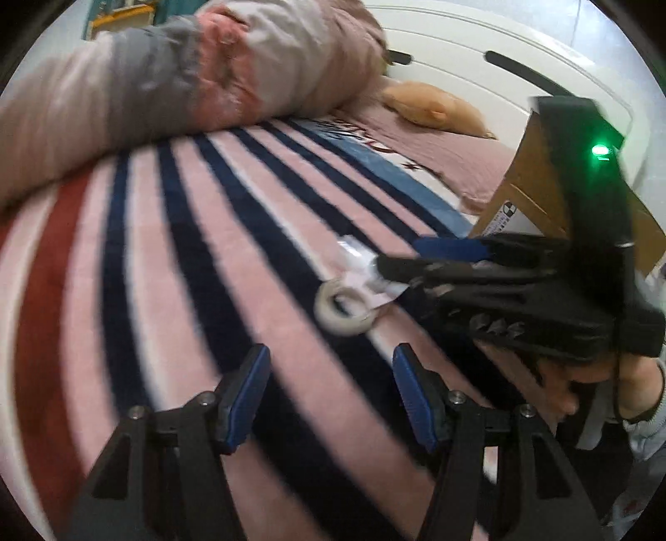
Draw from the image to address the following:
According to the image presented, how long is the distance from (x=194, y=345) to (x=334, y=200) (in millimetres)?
211

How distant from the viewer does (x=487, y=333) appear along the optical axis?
0.093 metres

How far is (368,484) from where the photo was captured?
0.102m

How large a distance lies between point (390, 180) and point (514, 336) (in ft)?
1.061

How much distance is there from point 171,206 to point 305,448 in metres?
0.240

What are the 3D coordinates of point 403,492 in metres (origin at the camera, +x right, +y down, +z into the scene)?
(0.039, 0.116, 0.100)

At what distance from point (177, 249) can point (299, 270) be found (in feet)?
0.336

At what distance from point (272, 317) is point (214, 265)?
0.063m

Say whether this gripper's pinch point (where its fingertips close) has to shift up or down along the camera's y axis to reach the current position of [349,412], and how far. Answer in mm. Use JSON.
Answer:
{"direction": "down", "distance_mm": 39}

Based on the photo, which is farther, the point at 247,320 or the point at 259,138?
the point at 259,138

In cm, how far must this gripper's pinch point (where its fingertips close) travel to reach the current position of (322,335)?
3.0

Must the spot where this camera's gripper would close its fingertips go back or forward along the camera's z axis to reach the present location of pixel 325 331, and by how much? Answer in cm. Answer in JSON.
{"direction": "forward", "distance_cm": 3.1}

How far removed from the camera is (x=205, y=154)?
0.992ft

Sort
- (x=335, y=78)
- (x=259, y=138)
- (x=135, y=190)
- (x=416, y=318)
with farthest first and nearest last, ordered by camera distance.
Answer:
1. (x=335, y=78)
2. (x=259, y=138)
3. (x=135, y=190)
4. (x=416, y=318)

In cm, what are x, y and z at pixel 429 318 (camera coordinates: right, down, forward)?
(7.7, 3.0, 19.0)

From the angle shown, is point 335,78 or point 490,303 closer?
point 490,303

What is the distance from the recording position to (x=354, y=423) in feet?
0.413

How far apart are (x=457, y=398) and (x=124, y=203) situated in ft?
1.055

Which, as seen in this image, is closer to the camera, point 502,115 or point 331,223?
point 331,223

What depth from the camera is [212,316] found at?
14.8cm

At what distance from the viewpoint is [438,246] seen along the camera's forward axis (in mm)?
180

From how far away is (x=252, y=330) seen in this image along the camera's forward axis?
0.149 metres

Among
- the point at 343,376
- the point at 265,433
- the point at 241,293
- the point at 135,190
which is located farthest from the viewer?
the point at 135,190

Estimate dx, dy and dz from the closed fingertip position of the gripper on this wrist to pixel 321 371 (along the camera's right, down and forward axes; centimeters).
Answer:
(-0.6, 1.8, 1.3)

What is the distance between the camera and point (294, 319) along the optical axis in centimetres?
16.2

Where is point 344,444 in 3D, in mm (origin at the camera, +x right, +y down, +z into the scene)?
(7, 87, 116)

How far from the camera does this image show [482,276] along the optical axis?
105 mm
